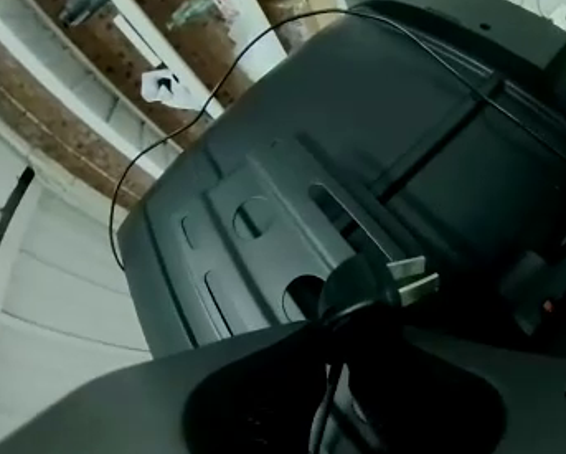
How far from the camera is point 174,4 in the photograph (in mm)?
1117

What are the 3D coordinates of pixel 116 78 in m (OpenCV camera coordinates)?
(-1.033, -0.849, 1.261)

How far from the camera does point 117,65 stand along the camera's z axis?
3.990ft

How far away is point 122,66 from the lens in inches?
48.51

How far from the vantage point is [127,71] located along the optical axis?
126.4 cm

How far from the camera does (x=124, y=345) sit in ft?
4.52

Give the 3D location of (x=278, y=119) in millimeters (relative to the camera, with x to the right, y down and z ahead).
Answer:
(-8, -112, 249)

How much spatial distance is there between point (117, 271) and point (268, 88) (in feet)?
6.34

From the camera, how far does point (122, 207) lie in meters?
1.88

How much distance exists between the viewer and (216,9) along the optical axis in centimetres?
112.8

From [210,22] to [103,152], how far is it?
1097mm

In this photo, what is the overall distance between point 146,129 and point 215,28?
77.5cm

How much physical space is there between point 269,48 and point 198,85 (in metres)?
0.37

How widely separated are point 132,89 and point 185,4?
0.61 m

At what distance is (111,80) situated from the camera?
4.114 ft

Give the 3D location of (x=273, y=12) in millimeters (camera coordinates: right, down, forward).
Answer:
(-97, -1118, 1064)

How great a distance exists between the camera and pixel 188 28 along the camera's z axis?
4.135 ft
